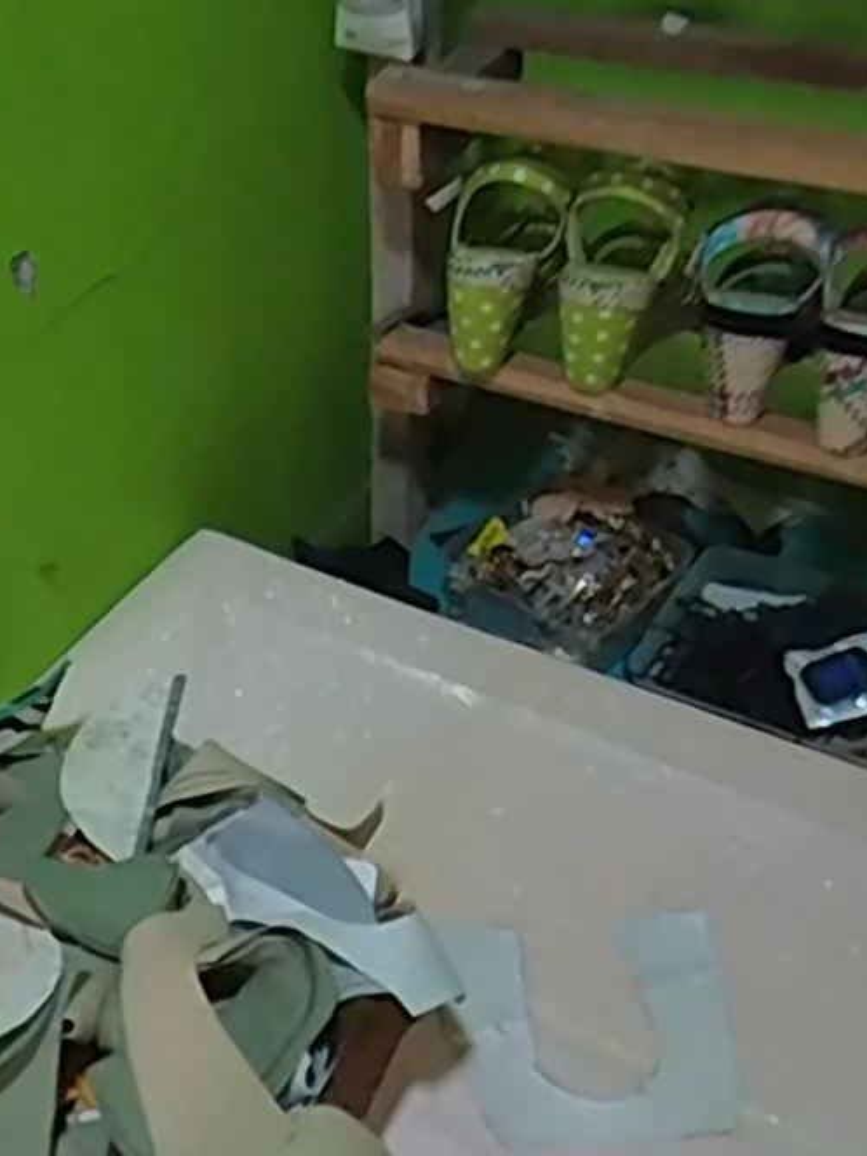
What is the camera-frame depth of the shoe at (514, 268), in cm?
90.0
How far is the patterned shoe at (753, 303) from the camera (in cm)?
83.3
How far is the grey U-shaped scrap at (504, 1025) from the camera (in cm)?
65.2
